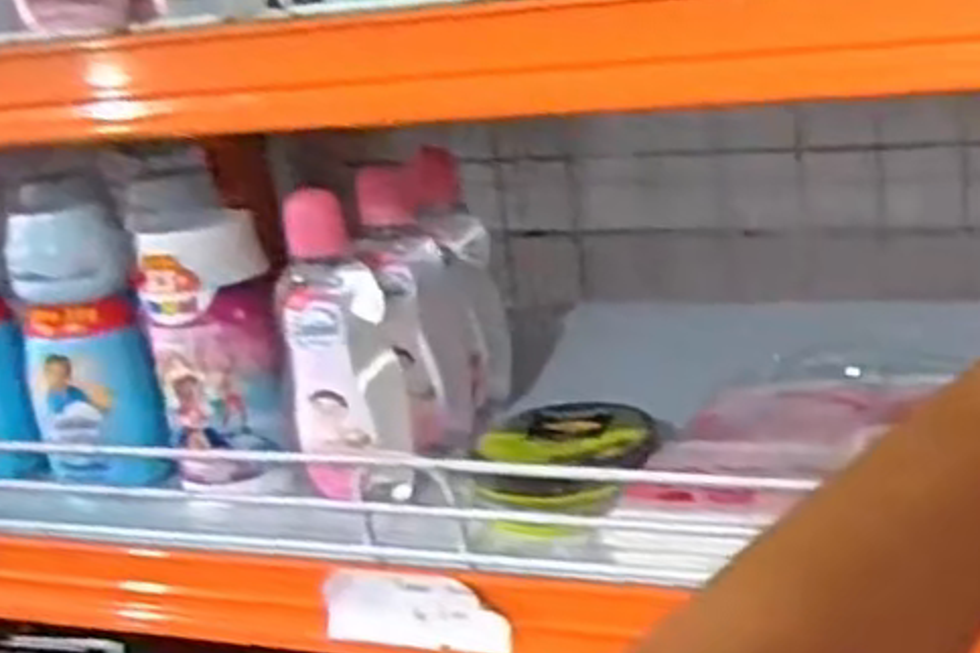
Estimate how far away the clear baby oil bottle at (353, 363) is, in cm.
51.0
